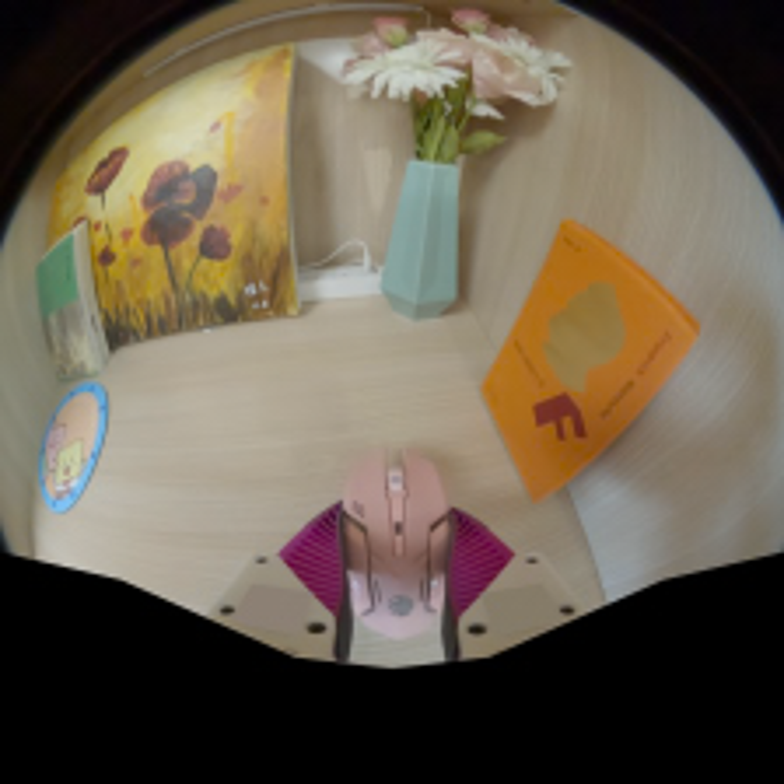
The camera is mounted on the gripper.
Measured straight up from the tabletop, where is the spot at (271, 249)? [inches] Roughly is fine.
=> 4 inches.
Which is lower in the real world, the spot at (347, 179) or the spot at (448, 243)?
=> The spot at (448, 243).
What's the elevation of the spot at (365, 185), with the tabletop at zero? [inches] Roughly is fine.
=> 6 inches.
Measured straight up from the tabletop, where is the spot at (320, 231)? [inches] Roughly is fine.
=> 3 inches.
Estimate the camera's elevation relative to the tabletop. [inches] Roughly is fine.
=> 9 inches.
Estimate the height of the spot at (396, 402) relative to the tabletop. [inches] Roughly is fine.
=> 0 inches.
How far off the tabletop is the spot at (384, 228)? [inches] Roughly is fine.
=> 3 inches.
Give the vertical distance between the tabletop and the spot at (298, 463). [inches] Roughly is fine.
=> 0 inches.
